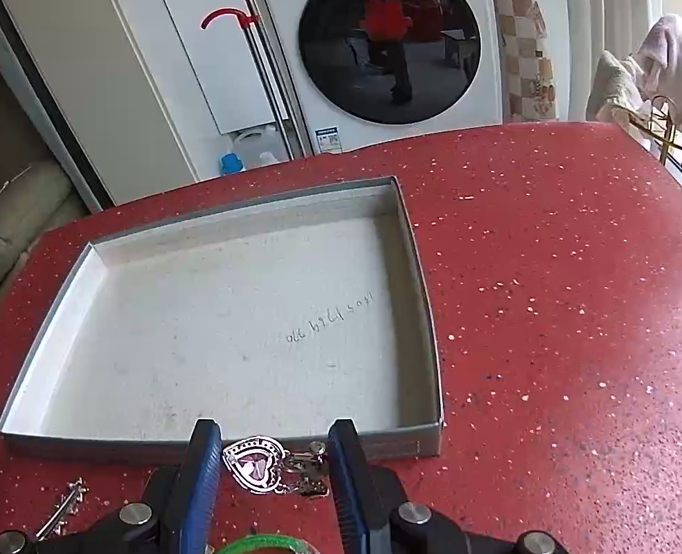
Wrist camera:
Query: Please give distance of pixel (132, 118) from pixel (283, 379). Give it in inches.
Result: Roughly 34.9 in
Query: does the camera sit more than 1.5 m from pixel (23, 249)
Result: No
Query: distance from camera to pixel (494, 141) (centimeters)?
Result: Roughly 41.6 cm
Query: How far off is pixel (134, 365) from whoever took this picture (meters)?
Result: Roughly 0.279 m
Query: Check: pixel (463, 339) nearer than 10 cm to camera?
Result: No
